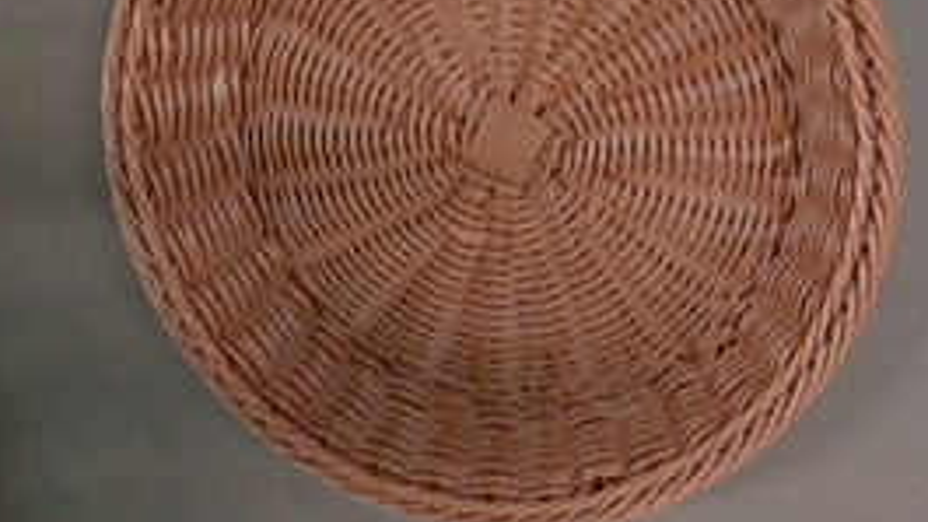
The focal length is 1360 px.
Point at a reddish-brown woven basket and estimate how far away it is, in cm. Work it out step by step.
Position in the image: (502, 85)
Endpoints: (110, 126), (898, 126)
Size in pixels = 898 - 110 = 788 px
True size ≈ 28.7 cm
Distance = focal length × true size / size in pixels = 1360 × 28.7 / 788 = 49.5 cm
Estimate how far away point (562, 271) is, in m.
0.540
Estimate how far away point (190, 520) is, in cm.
61.4
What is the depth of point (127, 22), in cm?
49.0
